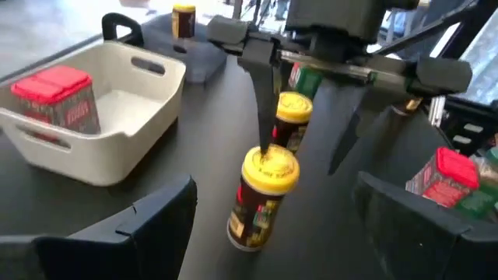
Prompt: What's the planar correction from the current tool axis to the yellow-lidded spice jar at (263, 194)?
Options: 0 centimetres to the left; 5 centimetres down | 0 centimetres to the left; 5 centimetres up
Response: 0 centimetres to the left; 5 centimetres down

Prompt: how far do I still have to push forward to be even with the yellow-lidded spice jar at (263, 194)
Options: 4 centimetres | 8 centimetres
Response: 8 centimetres

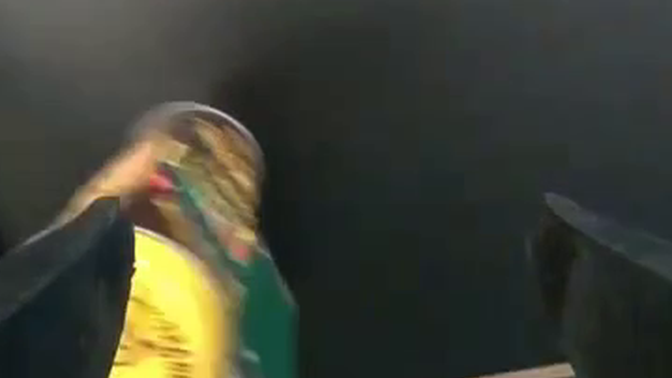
Prompt: What's the planar correction from the current tool axis to the green-lidded jar at (268, 324)?
Options: 1 centimetre to the left; 6 centimetres up | 1 centimetre to the left; 6 centimetres down
Response: 1 centimetre to the left; 6 centimetres down

Prompt: how far do I still have to push forward to be even with the green-lidded jar at (268, 324)
Options: 6 centimetres | 10 centimetres
Response: 6 centimetres

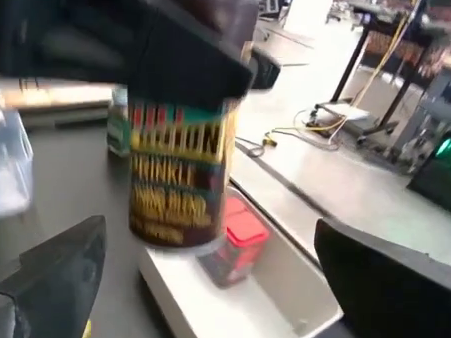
Prompt: What's the planar correction from the current tool axis to the red box at (244, 238)?
Options: 5 centimetres to the right; 13 centimetres up | 5 centimetres to the left; 13 centimetres up | 5 centimetres to the right; 13 centimetres down | 5 centimetres to the left; 13 centimetres down
Response: 5 centimetres to the right; 13 centimetres down

Prompt: how far do I still have to push forward to be even with the red box at (244, 238)
Options: 47 centimetres | 71 centimetres | 21 centimetres | 31 centimetres
Response: 21 centimetres

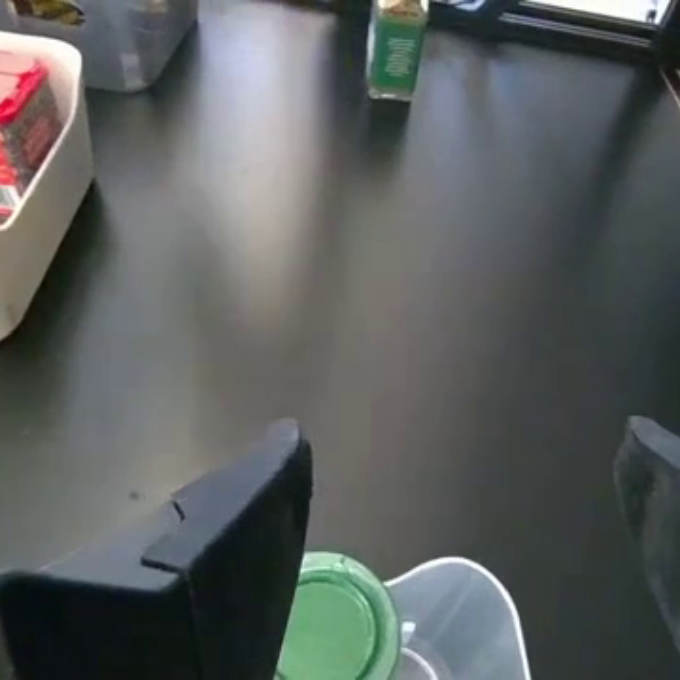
Prompt: What's the planar correction from the current tool axis to the green lid at (335, 614)?
Options: 3 centimetres to the right; 7 centimetres down | 3 centimetres to the right; 7 centimetres up | 3 centimetres to the left; 7 centimetres up | 3 centimetres to the left; 7 centimetres down
Response: 3 centimetres to the left; 7 centimetres down

Prompt: how far do I still have to push forward to be even with the green lid at (335, 614)
Options: 3 centimetres | 6 centimetres | 24 centimetres | 12 centimetres
Response: 3 centimetres

